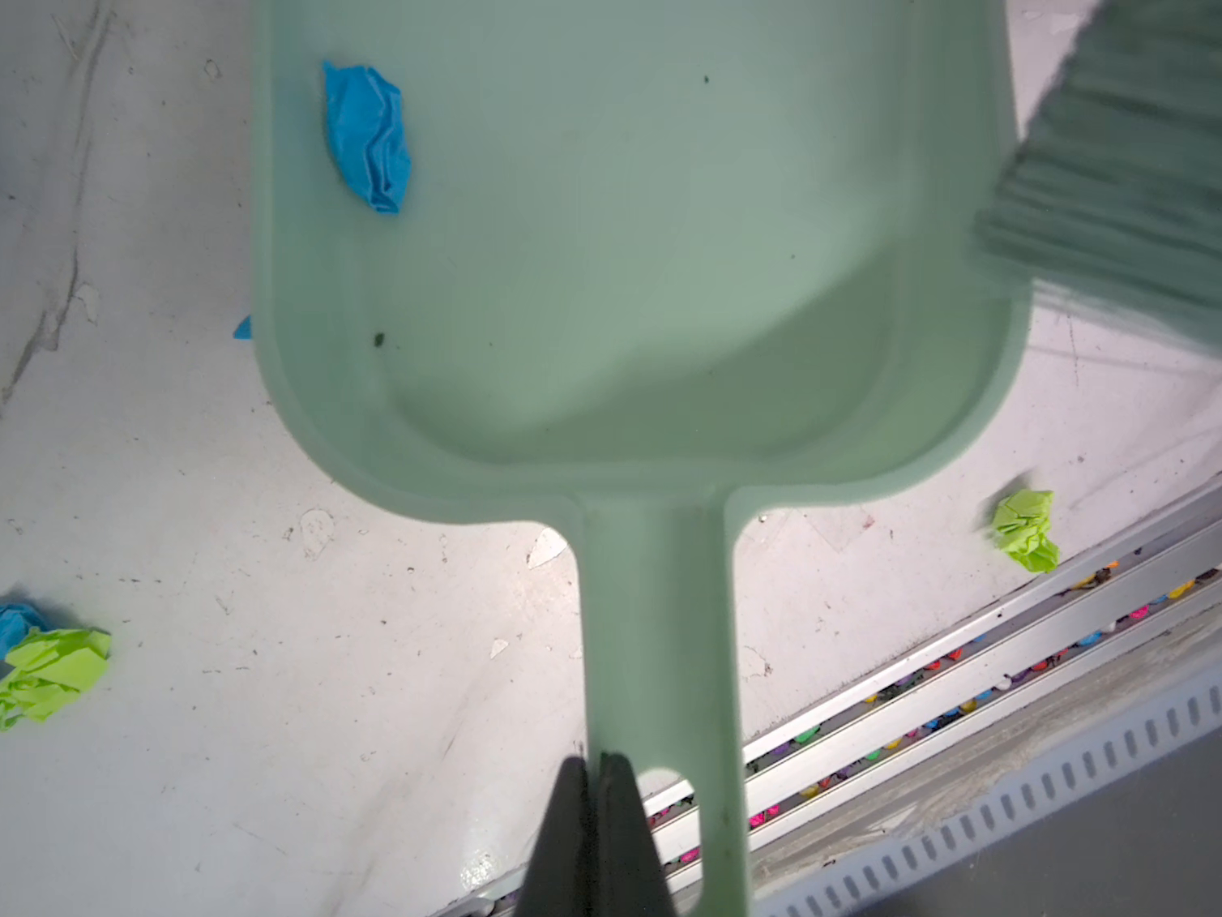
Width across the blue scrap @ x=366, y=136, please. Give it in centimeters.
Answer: 1.6
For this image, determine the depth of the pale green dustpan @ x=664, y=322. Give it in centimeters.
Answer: 13.2
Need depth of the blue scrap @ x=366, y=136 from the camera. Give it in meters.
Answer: 0.119
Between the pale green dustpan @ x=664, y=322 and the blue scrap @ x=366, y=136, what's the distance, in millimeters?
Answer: 75
